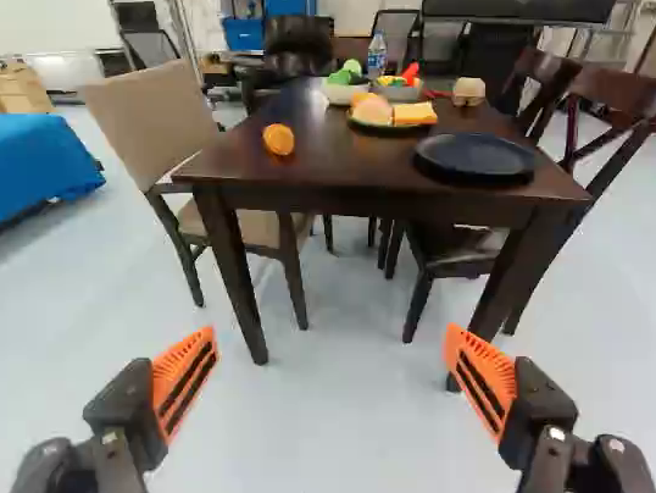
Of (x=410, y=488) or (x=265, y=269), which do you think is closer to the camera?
(x=410, y=488)

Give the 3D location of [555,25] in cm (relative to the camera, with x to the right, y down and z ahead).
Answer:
(223.7, -217.1, 297.4)

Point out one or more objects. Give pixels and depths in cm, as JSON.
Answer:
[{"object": "dark wooden table", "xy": [309, 167], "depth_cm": 61.4}, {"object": "green-rimmed plate", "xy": [383, 128], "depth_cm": 82.5}, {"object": "empty black plate", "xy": [474, 156], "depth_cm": 64.8}]

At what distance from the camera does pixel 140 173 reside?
33.51 inches

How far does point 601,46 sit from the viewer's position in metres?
3.564

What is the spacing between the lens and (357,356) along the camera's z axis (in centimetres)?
102.7

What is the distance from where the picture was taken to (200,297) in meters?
1.207

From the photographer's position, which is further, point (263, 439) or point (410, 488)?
point (263, 439)

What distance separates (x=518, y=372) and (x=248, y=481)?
0.897 metres

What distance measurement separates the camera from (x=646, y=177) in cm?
228.8

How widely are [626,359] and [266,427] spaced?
1.305 metres

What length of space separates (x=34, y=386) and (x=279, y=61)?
125.40 inches

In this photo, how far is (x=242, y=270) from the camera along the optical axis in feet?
2.451

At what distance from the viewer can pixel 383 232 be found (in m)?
1.358

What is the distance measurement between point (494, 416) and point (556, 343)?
126.4cm

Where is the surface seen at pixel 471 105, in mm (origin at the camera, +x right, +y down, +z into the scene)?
(485, -473, 1025)

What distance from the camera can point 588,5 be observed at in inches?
110.06

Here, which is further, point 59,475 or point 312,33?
point 312,33
